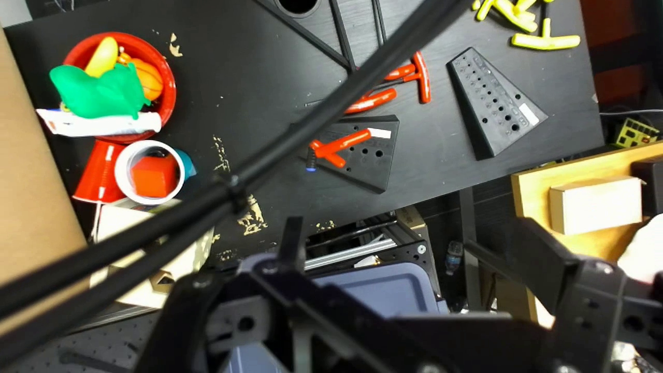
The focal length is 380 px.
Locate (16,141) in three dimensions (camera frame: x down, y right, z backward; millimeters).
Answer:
(-71, -493, -590)

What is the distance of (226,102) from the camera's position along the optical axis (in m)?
0.689

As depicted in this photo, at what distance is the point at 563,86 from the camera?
755mm

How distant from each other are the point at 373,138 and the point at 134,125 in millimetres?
397

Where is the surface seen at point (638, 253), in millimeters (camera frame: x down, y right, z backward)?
(129, 592, -741)

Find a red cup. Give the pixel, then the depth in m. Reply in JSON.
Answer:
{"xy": [102, 171], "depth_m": 0.618}

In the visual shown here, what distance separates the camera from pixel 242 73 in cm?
68.6

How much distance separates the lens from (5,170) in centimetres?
54.3

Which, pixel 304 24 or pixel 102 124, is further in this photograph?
pixel 304 24

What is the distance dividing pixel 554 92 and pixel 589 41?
556 millimetres

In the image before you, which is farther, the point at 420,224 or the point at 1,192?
the point at 420,224

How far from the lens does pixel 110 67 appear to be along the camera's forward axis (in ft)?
1.943

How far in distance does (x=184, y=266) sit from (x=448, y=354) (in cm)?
55.9

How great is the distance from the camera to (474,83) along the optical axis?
0.714 metres

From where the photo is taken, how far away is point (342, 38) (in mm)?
693

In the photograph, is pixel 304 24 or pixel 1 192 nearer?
pixel 1 192

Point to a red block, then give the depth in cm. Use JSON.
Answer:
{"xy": [154, 176], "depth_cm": 56.7}

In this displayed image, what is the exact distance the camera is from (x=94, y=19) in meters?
0.650

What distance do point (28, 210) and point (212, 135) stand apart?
293 millimetres
